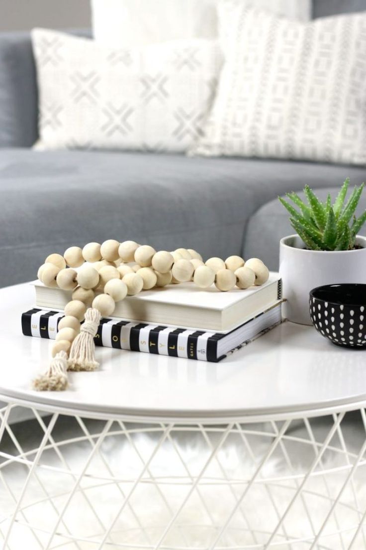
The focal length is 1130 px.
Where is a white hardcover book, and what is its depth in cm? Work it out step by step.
Location: (183, 305)
Edge pixels: (36, 303), (277, 301)
Size in the image = √((277 - 36)² + (303 - 301)²) = 241 px
Actual size ≈ 30.0 cm
Depth = focal length · actual size / size in the image = 1130 · 30.0 / 241 = 140.7 cm
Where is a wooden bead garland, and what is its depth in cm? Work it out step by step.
Location: (119, 285)
Edge pixels: (59, 322), (257, 259)
Size in the image = √((257 - 59)² + (322 - 259)²) = 208 px
Actual size ≈ 26.3 cm
Depth = focal length · actual size / size in the image = 1130 · 26.3 / 208 = 142.9 cm
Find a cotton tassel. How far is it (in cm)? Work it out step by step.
Location: (85, 343)
Edge pixels: (79, 370), (94, 307)
Size in the image = √((94 - 79)² + (370 - 307)²) = 65 px
Actual size ≈ 7.6 cm
Depth = focal length · actual size / size in the image = 1130 · 7.6 / 65 = 132.1 cm
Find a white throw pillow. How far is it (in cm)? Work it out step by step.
Location: (122, 91)
Edge pixels: (38, 91), (213, 93)
Size in the image = √((213 - 38)² + (93 - 91)²) = 175 px
Actual size ≈ 46.1 cm
Depth = focal length · actual size / size in the image = 1130 · 46.1 / 175 = 297.7 cm
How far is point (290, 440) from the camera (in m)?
2.041
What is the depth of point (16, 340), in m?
1.420
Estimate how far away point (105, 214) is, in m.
2.222
